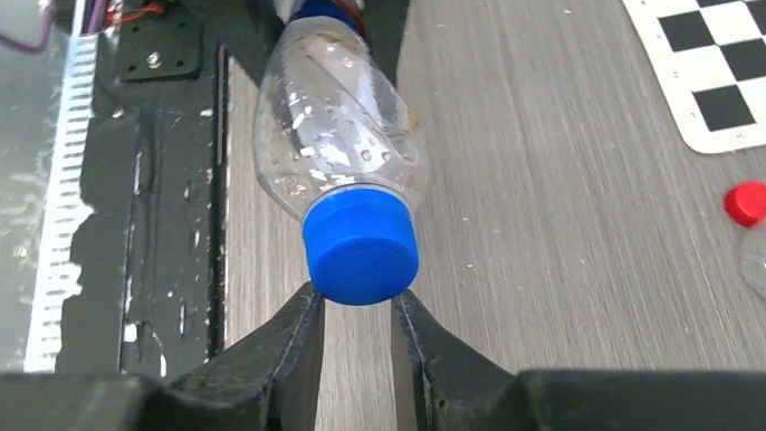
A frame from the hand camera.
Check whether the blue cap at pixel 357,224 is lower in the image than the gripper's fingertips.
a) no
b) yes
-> a
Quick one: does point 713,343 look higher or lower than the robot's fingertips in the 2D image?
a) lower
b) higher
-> a
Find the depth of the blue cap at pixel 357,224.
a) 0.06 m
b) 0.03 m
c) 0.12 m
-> c
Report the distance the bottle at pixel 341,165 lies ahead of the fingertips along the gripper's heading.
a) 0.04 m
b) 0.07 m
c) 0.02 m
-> c
